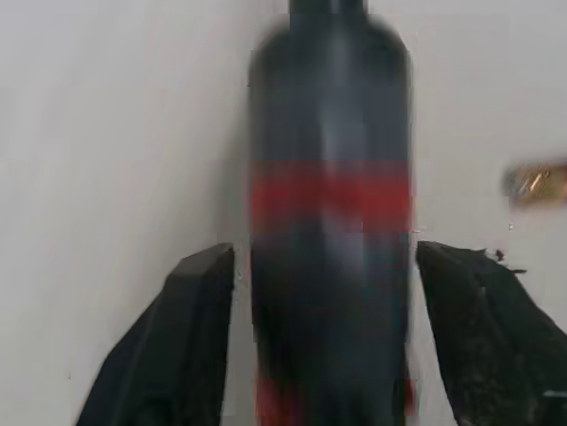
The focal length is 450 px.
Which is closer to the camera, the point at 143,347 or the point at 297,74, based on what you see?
the point at 143,347

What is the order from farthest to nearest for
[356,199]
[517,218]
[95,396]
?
[517,218]
[356,199]
[95,396]

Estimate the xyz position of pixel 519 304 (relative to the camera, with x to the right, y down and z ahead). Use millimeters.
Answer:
(37, 14, 70)

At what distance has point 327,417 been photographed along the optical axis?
3.57 inches

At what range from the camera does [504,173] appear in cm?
14.8

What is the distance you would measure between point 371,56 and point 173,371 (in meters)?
0.070

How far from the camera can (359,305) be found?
8.6 centimetres

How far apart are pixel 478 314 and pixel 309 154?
4.2 centimetres

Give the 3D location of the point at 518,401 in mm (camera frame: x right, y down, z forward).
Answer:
(33, 26, 62)

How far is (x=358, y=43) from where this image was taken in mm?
92

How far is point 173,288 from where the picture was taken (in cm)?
8.2

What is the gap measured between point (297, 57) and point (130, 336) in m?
0.062

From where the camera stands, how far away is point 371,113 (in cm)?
9.1

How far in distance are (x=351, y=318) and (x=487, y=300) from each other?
0.082 feet

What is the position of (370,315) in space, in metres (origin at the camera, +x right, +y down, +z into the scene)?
(0.017, 0.020, 0.087)

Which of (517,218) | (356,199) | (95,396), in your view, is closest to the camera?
(95,396)

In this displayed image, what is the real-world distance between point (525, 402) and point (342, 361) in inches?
1.38

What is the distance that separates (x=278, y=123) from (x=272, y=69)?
0.013 meters

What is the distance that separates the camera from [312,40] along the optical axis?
3.66 inches

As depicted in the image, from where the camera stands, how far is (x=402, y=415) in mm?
97

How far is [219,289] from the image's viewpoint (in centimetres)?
9.3

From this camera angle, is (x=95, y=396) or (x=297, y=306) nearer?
(x=95, y=396)

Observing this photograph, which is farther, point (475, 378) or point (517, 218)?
point (517, 218)
